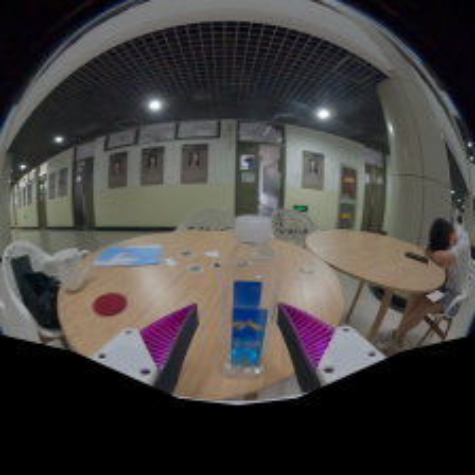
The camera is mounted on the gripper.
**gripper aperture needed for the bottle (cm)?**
That'd be about 5.0 centimeters.

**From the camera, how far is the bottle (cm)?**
Its depth is about 17.0 centimeters.

